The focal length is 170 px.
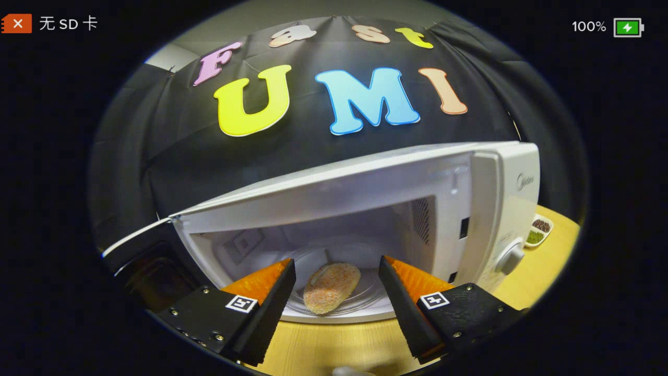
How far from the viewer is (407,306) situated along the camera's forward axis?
67mm

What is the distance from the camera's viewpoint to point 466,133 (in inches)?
19.76

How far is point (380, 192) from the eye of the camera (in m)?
0.11

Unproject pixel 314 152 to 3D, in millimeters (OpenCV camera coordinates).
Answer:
(-64, -140, 508)

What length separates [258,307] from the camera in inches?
2.54

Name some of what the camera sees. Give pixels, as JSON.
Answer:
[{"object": "glass turntable", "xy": [365, 303]}, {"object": "microwave oven", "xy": [365, 209]}]

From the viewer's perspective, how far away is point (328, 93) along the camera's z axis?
18.94 inches

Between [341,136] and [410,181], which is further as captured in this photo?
[341,136]

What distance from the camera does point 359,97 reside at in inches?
19.17

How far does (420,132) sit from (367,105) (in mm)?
220

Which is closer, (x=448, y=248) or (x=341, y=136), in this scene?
(x=448, y=248)

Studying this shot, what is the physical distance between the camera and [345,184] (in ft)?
0.35

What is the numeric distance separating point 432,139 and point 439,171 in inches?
21.16

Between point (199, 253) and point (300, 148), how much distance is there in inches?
17.30

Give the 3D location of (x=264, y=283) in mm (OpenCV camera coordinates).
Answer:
(-50, 74, 95)

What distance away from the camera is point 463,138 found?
505 mm

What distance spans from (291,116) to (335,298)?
560 mm

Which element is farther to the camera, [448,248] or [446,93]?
[446,93]
